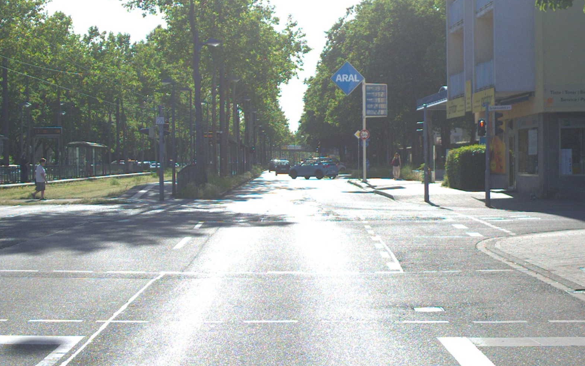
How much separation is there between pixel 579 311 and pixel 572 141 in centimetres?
3368

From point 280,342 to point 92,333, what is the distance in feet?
5.58

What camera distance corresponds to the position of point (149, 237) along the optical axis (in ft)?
79.6

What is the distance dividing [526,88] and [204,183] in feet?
44.5

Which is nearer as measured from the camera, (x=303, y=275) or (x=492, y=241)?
(x=303, y=275)

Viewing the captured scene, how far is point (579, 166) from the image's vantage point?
151ft

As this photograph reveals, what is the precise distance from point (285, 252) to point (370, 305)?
23.5 feet

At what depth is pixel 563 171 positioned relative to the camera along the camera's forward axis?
45634 mm

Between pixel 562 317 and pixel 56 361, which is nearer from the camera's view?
pixel 56 361

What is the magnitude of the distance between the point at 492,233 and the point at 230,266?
8.82 m

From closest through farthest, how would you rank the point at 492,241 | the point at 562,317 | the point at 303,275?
the point at 562,317 → the point at 303,275 → the point at 492,241

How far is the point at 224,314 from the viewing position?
41.5ft

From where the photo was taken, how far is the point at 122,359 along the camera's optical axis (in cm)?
976

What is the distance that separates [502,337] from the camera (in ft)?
36.3

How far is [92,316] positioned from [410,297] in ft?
12.0

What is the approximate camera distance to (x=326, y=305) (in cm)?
1334

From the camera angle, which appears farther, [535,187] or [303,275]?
[535,187]

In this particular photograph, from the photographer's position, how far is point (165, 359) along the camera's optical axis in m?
9.89

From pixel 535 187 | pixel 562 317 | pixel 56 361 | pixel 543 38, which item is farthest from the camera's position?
pixel 535 187

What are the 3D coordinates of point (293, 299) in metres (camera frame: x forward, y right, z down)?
(14.02, 0.02, 1.27)

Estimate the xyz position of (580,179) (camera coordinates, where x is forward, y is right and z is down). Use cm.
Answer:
(4563, 1028, -13)

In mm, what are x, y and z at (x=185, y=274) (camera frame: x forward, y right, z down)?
(17000, -1420, 1199)

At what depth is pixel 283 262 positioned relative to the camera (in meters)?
18.9
